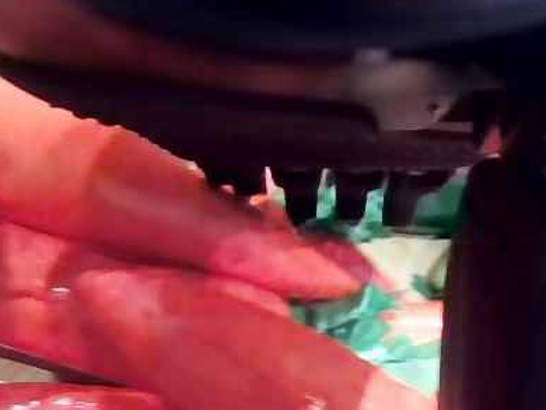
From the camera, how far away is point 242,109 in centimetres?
5.9

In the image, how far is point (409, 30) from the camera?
4.2 cm

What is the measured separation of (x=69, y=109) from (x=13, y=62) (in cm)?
1.2

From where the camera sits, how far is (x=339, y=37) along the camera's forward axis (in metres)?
0.042

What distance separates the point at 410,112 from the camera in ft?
0.184

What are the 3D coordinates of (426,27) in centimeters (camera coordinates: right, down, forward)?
(1.5, -1.8, 4.2)

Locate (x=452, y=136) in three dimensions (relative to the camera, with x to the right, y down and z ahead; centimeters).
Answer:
(2.9, -1.1, 6.5)

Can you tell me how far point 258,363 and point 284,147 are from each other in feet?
0.131

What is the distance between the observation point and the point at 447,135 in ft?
0.212

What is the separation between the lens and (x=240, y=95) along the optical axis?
0.054m

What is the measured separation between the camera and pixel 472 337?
0.117ft

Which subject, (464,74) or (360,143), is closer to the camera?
(464,74)

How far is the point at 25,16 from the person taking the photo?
5.0 cm

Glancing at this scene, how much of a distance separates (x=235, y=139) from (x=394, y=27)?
0.121ft

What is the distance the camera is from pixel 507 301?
0.108 feet

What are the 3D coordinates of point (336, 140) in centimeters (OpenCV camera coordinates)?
(1.1, -1.1, 7.1)

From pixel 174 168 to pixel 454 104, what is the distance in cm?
8.1

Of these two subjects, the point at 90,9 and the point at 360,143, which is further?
the point at 360,143

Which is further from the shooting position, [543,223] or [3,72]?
[3,72]
